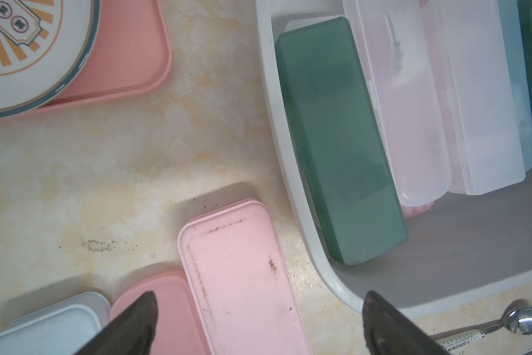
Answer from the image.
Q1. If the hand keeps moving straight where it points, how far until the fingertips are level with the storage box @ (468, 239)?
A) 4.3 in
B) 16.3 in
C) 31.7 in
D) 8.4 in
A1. A) 4.3 in

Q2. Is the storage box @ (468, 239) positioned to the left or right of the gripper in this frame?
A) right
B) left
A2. A) right

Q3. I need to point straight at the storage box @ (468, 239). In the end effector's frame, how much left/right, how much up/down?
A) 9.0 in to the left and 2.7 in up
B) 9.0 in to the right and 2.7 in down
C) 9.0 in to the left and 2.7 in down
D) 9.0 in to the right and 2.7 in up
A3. B) 9.0 in to the right and 2.7 in down

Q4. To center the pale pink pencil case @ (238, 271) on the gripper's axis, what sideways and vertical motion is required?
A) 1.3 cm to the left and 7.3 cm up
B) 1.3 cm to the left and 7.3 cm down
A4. B) 1.3 cm to the left and 7.3 cm down

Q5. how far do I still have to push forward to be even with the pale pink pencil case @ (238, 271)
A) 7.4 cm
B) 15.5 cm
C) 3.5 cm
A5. A) 7.4 cm

